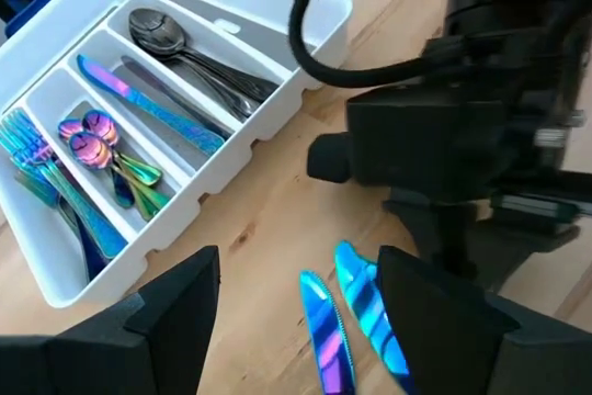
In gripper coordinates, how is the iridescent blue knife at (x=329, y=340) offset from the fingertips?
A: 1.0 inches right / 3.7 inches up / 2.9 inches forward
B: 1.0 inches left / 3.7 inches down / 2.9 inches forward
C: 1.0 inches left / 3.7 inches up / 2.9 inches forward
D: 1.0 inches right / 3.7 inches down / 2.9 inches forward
D

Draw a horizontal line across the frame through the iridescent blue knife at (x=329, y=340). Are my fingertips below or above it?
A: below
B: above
B

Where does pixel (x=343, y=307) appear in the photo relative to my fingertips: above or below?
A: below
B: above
A

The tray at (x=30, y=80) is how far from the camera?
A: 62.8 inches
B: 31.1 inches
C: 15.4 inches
C

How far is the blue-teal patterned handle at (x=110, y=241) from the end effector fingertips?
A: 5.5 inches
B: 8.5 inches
B

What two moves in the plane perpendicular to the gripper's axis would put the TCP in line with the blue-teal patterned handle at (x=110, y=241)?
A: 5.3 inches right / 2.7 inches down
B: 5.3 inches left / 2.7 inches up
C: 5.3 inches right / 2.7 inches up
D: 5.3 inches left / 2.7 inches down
D

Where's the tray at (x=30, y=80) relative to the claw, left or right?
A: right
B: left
B

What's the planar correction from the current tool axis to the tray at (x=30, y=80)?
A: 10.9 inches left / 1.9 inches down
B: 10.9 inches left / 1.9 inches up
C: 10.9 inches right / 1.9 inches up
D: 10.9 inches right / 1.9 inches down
B

